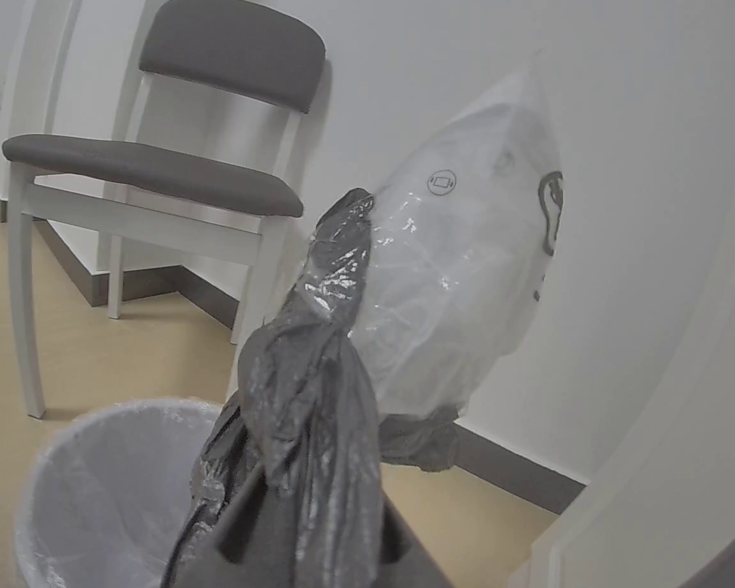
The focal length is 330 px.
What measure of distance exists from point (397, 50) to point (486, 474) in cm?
88.3

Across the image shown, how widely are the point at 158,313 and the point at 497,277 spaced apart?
37.01 inches

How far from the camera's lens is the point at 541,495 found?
60.7 centimetres

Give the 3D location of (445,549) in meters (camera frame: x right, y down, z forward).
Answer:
(0.144, 0.420, 0.478)

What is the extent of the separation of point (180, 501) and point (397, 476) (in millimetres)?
431

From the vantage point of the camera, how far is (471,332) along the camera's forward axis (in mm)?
83

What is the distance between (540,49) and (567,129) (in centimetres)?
15.2

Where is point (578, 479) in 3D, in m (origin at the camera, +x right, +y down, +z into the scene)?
(0.435, 0.371, 0.580)

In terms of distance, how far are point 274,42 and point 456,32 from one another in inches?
14.57

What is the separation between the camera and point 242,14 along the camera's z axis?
51.6 centimetres

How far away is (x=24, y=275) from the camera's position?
29.3 centimetres

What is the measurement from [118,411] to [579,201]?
27.22 inches

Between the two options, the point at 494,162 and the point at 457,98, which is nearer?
the point at 494,162

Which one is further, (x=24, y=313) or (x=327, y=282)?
(x=24, y=313)

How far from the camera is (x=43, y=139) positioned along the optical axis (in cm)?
25.1

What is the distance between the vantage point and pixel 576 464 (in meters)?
0.58

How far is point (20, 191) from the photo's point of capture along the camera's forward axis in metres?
0.25

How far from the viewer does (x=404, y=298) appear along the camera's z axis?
0.08 m

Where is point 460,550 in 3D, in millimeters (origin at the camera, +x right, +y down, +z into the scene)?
(171, 428, 482)

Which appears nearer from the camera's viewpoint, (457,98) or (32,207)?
(32,207)

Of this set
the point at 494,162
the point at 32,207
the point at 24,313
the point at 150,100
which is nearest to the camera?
the point at 494,162

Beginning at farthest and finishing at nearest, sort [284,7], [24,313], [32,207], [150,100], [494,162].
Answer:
1. [284,7]
2. [150,100]
3. [24,313]
4. [32,207]
5. [494,162]

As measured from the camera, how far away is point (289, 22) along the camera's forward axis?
55.5 centimetres
